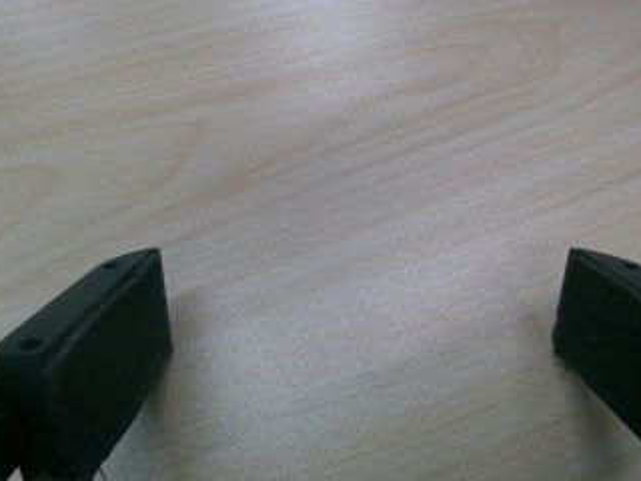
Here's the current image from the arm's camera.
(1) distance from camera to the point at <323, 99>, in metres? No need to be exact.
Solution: The camera is 0.14 metres from the point at <323, 99>.
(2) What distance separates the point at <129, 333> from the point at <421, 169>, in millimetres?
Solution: Estimated: 94 millimetres.
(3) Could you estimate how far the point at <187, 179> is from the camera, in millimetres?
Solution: It's roughly 131 millimetres from the lens.
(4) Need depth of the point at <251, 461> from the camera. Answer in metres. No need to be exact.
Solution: The depth is 0.10 metres.
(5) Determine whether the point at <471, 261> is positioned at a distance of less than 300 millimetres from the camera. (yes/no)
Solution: Yes
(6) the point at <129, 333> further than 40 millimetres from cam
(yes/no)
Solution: Yes
